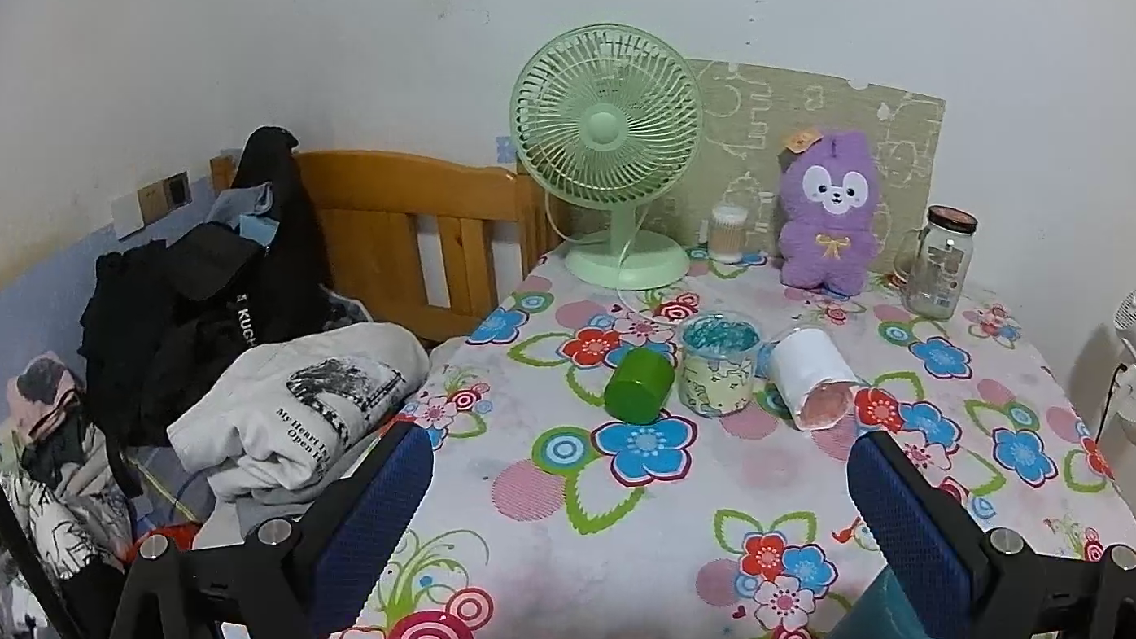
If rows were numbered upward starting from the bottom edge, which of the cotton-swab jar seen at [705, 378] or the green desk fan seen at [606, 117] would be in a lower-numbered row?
The cotton-swab jar.

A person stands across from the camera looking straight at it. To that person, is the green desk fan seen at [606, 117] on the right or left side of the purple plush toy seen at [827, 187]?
Right.

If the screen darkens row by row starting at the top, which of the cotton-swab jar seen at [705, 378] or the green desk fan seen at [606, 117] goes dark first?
The green desk fan.

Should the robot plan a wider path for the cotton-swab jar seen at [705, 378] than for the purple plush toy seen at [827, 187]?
No.

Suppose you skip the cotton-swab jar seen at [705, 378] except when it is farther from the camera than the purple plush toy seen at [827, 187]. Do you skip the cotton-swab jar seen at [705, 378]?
Yes.

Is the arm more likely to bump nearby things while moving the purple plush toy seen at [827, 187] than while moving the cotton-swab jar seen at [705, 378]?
Yes.

